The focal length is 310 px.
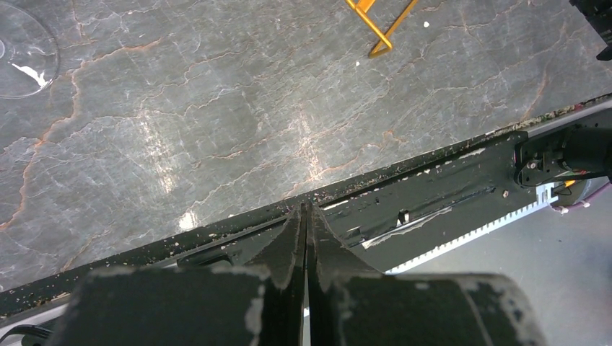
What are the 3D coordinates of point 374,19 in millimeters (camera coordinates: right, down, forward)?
(68, -169, 338)

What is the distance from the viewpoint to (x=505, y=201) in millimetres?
448

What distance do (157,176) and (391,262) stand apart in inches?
11.68

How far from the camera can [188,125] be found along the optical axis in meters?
0.303

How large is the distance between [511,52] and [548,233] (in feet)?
0.966

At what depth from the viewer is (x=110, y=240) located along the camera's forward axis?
0.302 m

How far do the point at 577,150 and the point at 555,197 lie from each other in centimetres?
9.0

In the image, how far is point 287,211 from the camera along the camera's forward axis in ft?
1.162

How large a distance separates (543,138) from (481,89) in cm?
12.9

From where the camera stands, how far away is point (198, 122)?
0.305 m

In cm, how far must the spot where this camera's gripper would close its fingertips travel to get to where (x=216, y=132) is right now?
19.6

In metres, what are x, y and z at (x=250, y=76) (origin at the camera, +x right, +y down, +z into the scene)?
(-0.061, -0.098, 0.311)

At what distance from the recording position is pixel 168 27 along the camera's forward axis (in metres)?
0.281

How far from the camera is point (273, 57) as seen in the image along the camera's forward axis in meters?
0.314

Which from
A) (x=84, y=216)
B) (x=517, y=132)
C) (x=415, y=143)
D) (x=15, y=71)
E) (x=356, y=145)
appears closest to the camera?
(x=15, y=71)

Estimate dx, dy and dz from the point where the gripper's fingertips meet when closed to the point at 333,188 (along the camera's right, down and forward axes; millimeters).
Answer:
(28, -2, 216)

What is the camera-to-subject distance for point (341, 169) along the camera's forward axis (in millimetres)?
363

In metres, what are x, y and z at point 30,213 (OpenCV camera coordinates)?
(-0.251, 0.035, 0.277)

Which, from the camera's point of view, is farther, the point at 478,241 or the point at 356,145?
the point at 478,241

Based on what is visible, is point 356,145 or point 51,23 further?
point 356,145

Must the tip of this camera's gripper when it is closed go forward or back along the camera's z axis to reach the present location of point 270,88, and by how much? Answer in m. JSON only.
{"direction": "forward", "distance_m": 0.170}

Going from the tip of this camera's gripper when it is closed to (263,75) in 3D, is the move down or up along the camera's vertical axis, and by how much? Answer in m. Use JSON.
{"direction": "up", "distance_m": 0.118}

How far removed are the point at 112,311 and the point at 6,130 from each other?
1.091 feet

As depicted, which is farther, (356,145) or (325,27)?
(356,145)

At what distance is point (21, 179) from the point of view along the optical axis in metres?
0.270

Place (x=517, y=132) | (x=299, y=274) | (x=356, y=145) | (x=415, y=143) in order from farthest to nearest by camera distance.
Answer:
(x=517, y=132) → (x=415, y=143) → (x=356, y=145) → (x=299, y=274)

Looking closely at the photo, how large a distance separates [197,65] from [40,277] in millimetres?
248
